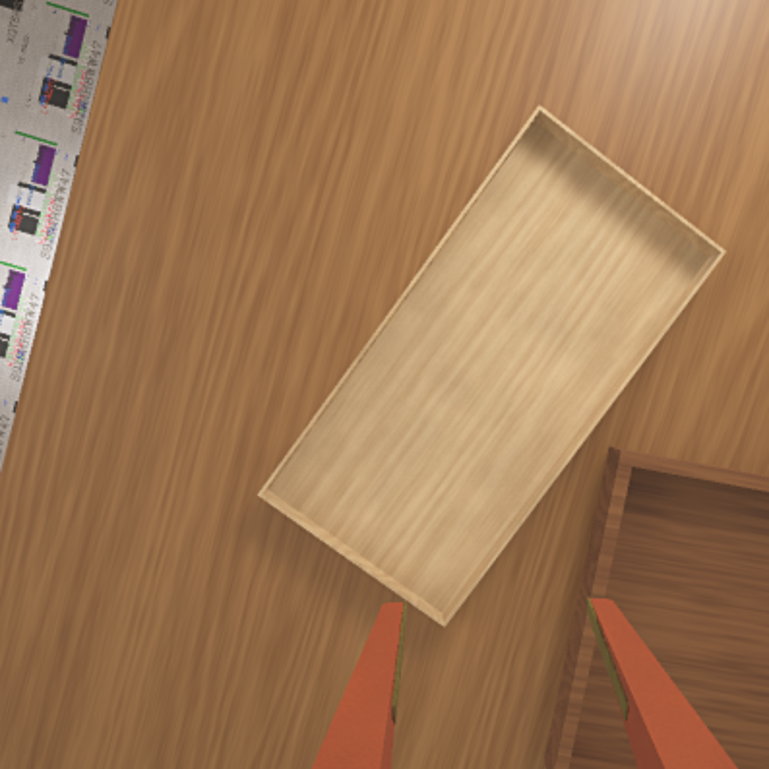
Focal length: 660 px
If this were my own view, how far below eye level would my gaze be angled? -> 88°
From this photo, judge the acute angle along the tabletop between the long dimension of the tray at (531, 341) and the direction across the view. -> 54°
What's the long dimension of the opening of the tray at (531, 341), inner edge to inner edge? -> 26.0 centimetres
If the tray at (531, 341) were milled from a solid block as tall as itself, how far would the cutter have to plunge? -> 1.5 centimetres
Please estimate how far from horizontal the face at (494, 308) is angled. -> 0°
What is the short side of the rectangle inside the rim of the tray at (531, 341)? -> 12.7 centimetres
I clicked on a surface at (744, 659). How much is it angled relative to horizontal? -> 0°
